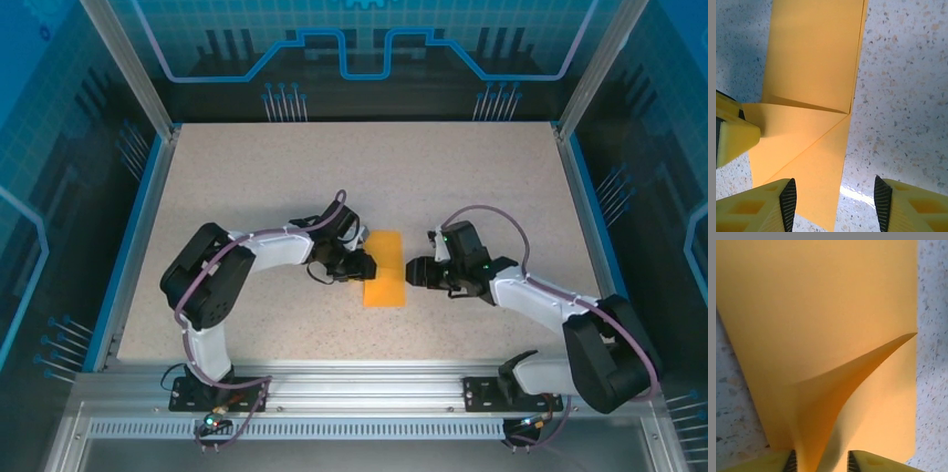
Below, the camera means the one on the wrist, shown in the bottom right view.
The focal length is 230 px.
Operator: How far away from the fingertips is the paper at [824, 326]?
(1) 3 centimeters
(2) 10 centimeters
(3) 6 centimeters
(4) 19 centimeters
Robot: 3
